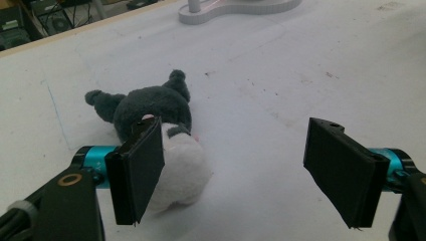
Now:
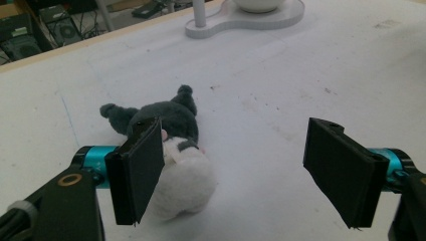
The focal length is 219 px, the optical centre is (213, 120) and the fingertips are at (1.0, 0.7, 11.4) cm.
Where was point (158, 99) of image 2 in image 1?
[148, 85]
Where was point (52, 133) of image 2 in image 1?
[37, 123]
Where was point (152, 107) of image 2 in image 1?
[140, 92]
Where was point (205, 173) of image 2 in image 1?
[198, 161]
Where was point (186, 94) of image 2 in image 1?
[178, 79]
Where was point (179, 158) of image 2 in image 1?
[168, 145]
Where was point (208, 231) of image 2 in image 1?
[203, 224]
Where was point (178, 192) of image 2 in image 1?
[167, 182]
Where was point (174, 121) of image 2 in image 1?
[164, 105]
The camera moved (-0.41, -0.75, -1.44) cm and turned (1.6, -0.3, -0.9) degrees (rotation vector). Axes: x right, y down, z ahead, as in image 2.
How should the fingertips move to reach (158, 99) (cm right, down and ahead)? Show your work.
Match in image 1: (148, 85)
Lens distortion: small
Without the rotation = (148, 85) rotated by (-1.6, 0.3, 0.9) degrees = (150, 90)
Disparity in y = 90 - 99 = -9 px, too small to triangulate
Estimated depth: about 27.8 cm
Right of the camera = (x - centre x) * depth / focal length = (158 - 213) * 27.8 / 219 = -7.0 cm
Down from the camera = (y - centre y) * depth / focal length = (99 - 120) * 27.8 / 219 = -2.7 cm
Offset = (right, down, depth) - fingertips = (-7.0, -2.7, 27.8) - (1.0, 0.7, 11.4) = (-8.0, -3.4, 16.4) cm
If I closed now, would that point be between the fingertips? no
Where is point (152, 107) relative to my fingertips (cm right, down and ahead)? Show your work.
Match in image 1: (140, 92)
Lens distortion: small
Without the rotation = (140, 92) rotated by (-1.6, 0.3, 0.9) degrees = (142, 97)
Disparity in x = 142 - 152 = -10 px
Pixels from centre = 142 - 213 = -71 px
Depth = (focal length * move right - pixels from centre * move ahead) / disparity = (219 * (-0.41) - (-71) * (-1.44)) / (-10) = (-89.79 - 102.24) / (-10) = -192.03 / (-10) = 19.2 cm
Right of the camera = (x - centre x) * depth / focal length = (152 - 213) * 19.2 / 219 = -5.3 cm
Down from the camera = (y - centre y) * depth / focal length = (107 - 120) * 19.2 / 219 = -1.1 cm
Offset = (right, down, depth) - fingertips = (-5.3, -1.1, 19.2) - (1.0, 0.7, 11.4) = (-6.3, -1.8, 7.8) cm
If I closed now, would that point be between the fingertips? no
